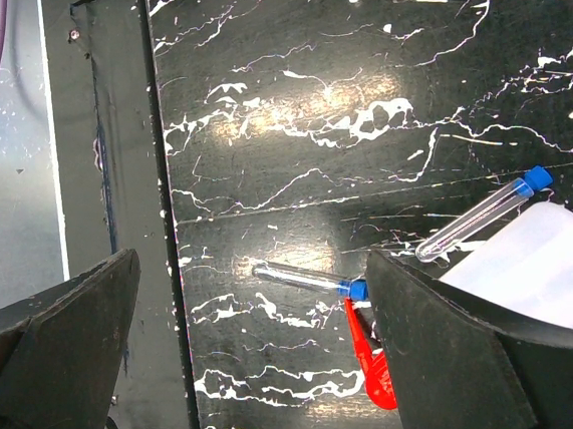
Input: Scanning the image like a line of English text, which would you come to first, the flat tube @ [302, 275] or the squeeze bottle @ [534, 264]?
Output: the flat tube
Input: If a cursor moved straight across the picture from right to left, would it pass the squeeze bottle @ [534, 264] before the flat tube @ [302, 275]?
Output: yes
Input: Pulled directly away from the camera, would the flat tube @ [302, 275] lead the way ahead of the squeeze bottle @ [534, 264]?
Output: yes
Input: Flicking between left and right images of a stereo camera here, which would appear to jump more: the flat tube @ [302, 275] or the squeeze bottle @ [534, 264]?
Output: the squeeze bottle
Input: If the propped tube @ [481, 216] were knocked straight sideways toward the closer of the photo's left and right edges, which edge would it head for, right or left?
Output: right
